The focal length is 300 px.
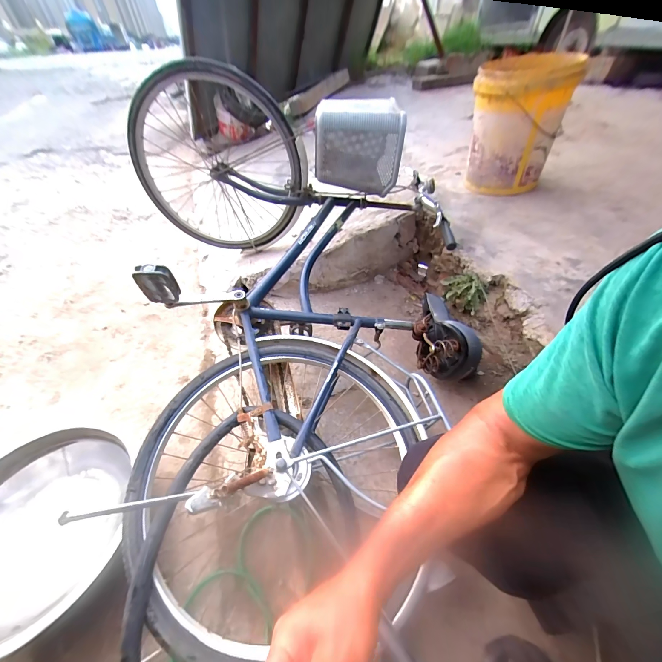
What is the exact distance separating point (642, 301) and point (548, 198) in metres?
1.219

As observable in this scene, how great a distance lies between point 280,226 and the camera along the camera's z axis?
3.652ft

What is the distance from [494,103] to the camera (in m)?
0.976

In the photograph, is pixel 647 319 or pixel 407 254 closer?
pixel 647 319

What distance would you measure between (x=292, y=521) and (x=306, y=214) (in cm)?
97.7

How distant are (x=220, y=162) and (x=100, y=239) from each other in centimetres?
102.2

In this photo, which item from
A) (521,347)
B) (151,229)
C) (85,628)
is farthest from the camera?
(151,229)

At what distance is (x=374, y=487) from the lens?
2.169 feet

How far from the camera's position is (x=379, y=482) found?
0.665 metres

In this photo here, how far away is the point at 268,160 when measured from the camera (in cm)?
97.7

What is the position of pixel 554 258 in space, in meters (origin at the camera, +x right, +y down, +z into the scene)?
(0.656, -0.212, 0.865)

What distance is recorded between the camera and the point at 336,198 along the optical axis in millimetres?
1098

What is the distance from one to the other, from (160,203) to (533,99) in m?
1.305

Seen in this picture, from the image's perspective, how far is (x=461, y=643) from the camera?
48.6 centimetres

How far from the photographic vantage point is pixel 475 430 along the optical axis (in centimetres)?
35.4

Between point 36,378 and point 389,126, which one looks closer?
point 389,126

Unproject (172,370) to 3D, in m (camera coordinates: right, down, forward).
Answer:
(-0.489, 0.121, 0.909)

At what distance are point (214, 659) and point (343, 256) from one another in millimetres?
1046

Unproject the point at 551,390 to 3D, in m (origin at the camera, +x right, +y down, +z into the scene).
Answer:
(0.205, 0.055, 0.275)

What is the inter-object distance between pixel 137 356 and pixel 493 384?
1.085 meters

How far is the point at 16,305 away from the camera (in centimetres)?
117.8

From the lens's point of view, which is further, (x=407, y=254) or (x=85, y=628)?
(x=407, y=254)

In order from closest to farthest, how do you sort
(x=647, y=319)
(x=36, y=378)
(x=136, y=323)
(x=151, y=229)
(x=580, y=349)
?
1. (x=647, y=319)
2. (x=580, y=349)
3. (x=36, y=378)
4. (x=136, y=323)
5. (x=151, y=229)
